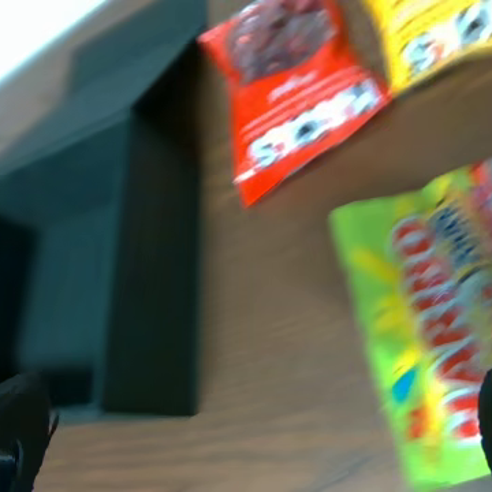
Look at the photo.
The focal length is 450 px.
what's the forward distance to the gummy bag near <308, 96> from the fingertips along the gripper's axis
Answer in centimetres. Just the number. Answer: 21.8
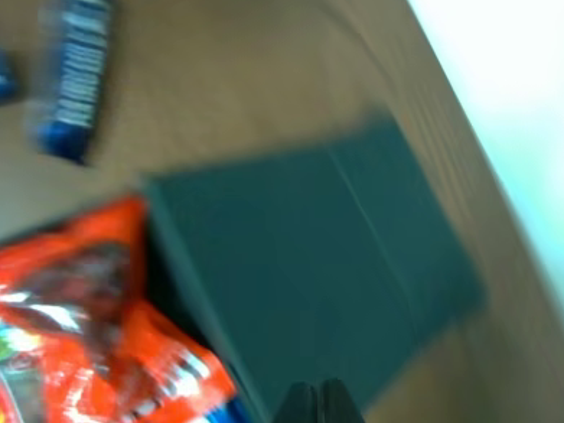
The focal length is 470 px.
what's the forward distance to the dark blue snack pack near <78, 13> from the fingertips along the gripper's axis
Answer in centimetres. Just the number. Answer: 30.7
